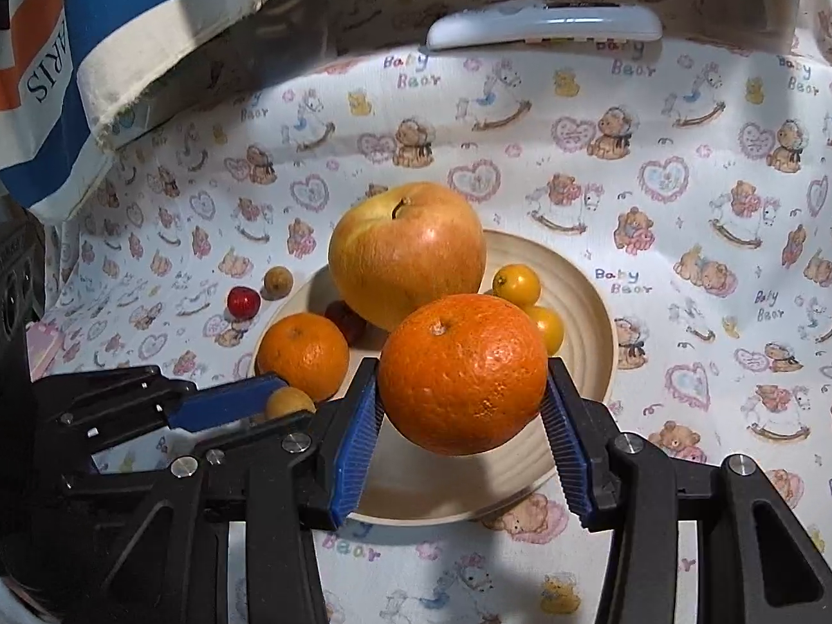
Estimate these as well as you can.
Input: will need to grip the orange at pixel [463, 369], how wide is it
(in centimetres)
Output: 4.6 centimetres
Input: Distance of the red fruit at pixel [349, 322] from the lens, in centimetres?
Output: 22.0 centimetres
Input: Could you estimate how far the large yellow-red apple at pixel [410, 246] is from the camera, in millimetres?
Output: 180 millimetres
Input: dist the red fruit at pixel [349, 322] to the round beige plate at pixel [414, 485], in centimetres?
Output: 10.1 centimetres
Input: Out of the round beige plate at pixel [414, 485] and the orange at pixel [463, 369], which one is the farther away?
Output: the round beige plate
